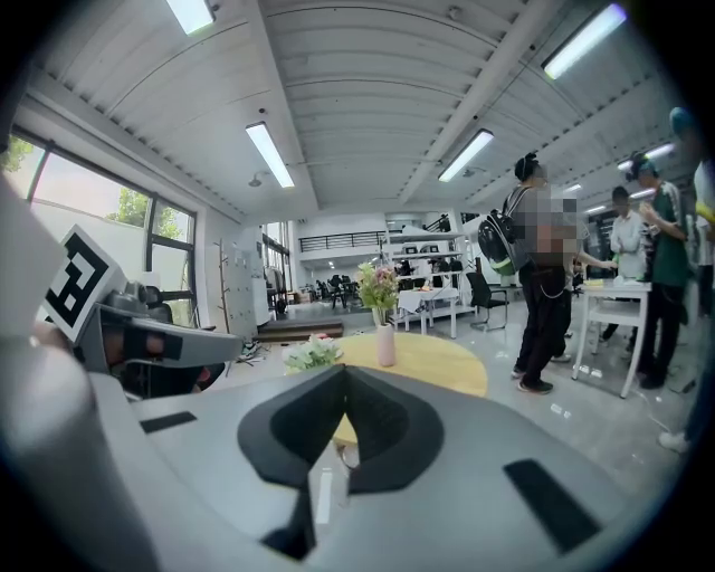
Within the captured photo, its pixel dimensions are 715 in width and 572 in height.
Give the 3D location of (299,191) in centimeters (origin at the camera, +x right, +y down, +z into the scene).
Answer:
(-93.5, -178.1, 293.7)

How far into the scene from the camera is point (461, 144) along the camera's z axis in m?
1.78

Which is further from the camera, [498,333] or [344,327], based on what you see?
[344,327]

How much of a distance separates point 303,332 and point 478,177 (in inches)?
186.21

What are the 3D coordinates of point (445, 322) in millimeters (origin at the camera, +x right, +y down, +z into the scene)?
(1890, 746, 3009)

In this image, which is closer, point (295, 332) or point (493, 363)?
point (493, 363)

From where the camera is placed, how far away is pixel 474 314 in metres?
3.24

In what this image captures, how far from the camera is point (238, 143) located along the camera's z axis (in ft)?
5.06

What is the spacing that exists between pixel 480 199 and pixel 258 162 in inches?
184.35

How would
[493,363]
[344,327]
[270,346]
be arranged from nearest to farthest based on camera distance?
[493,363] < [270,346] < [344,327]

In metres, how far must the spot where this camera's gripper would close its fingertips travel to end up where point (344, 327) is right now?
3.53

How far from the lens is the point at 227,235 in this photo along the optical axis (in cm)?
293.2

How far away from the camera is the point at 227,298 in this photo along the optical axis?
2337 mm

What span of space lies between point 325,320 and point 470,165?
417.5cm

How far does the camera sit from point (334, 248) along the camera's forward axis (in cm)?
479.1

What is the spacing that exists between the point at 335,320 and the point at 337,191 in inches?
105.88

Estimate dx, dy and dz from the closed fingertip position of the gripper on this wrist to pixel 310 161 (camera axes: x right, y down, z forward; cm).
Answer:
(-58.1, -192.3, 209.7)

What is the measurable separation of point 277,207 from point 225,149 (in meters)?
1.84

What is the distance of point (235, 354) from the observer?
0.451 ft

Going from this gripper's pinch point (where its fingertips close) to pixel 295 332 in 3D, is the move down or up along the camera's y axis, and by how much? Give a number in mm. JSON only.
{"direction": "down", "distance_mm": 887}

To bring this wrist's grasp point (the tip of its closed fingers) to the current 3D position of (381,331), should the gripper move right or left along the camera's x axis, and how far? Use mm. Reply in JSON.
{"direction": "right", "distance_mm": 101}

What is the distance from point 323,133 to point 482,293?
10.725 feet

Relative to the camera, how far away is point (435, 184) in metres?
3.03

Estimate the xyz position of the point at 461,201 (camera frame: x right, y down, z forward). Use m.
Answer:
(2.973, -2.177, 3.693)

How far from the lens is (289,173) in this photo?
204.8 cm

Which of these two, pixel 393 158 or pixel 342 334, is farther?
pixel 342 334

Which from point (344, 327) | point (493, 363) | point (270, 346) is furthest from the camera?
point (344, 327)
